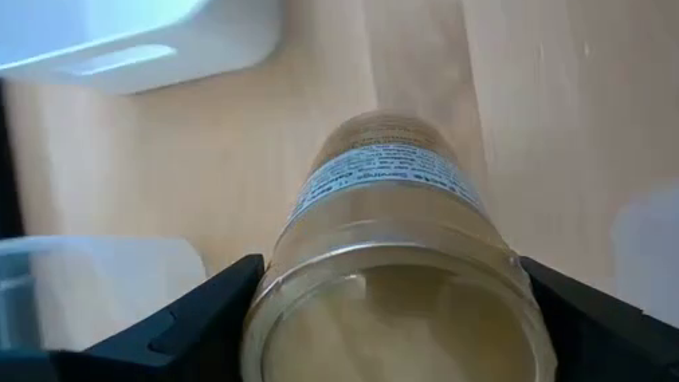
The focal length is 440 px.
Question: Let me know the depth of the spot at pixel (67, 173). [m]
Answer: 0.266 m

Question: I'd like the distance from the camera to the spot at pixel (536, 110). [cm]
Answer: 20.2 cm

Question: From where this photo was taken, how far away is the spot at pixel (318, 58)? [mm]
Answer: 227 mm

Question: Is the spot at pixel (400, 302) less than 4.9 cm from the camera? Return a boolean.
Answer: False

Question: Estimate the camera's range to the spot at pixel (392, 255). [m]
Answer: 0.072 m

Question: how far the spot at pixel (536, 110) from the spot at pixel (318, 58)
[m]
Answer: 0.109 m

